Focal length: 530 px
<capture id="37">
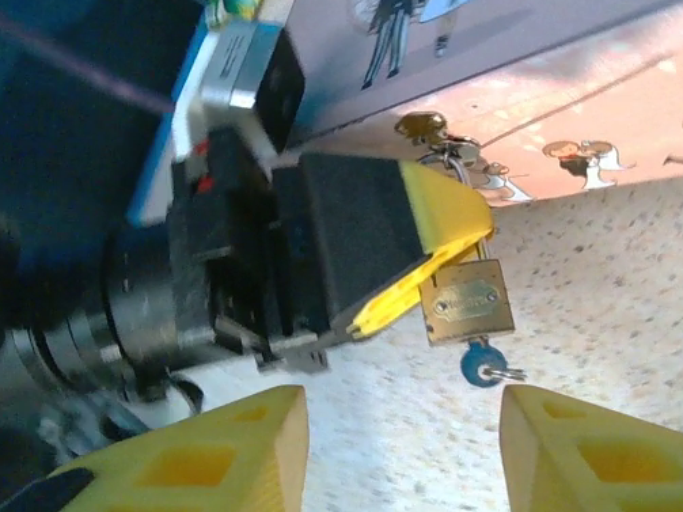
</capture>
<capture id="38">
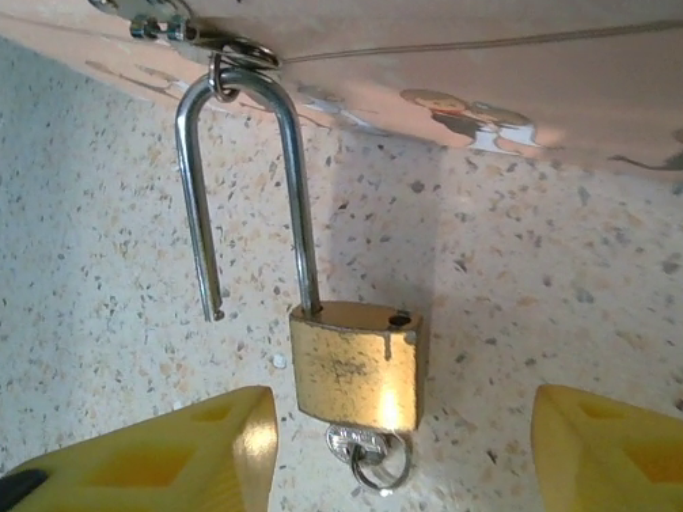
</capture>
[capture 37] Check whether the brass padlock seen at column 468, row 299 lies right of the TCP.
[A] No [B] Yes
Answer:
B
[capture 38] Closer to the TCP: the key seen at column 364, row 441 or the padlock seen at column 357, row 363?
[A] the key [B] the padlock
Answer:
B
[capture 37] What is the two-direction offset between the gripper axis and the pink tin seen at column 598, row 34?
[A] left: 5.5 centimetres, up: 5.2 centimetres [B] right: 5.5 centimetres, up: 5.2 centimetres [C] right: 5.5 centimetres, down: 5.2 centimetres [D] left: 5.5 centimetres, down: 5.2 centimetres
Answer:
B
